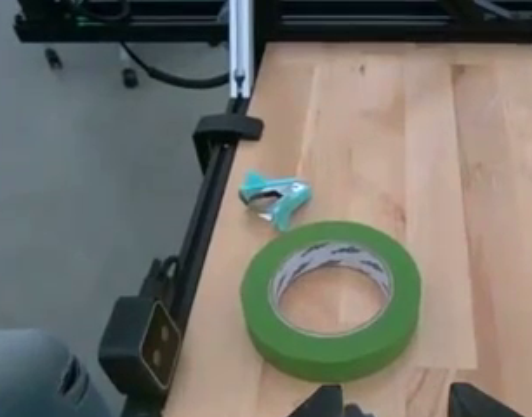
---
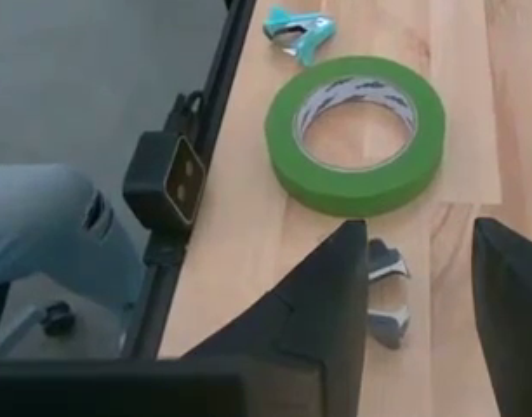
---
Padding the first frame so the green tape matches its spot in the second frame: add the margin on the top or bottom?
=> bottom
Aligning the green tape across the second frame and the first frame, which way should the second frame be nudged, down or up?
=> down
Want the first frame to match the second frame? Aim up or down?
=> down
